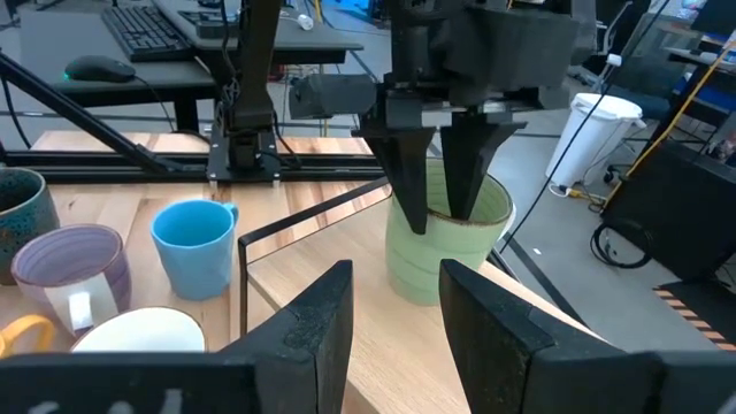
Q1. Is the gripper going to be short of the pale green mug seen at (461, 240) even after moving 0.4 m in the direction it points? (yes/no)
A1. no

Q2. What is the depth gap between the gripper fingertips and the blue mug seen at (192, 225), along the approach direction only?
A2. ~0.336 m

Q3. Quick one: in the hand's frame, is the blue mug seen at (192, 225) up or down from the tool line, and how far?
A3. down 0.129 m

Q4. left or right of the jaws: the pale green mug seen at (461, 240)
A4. right

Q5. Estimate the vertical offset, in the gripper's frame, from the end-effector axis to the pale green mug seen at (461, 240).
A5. down 0.060 m

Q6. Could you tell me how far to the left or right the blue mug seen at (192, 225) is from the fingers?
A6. left 0.230 m

